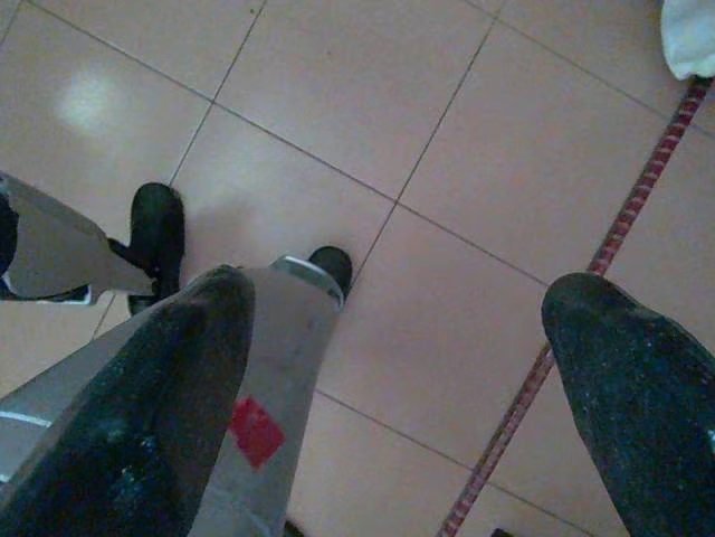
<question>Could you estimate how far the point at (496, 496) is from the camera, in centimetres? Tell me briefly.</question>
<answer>I'd estimate 67.4 centimeters.</answer>
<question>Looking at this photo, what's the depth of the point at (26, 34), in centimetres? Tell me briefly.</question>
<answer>Close to 61.3 centimeters.</answer>
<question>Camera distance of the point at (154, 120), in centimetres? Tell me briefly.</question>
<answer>The camera is 62.9 centimeters from the point at (154, 120).</answer>
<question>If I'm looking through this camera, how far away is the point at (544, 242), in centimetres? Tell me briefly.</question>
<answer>64.9 centimeters.</answer>
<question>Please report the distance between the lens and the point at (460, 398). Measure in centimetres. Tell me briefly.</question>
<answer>67.1 centimeters or so.</answer>
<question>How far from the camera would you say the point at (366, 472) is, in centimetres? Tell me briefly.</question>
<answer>Close to 67.6 centimeters.</answer>
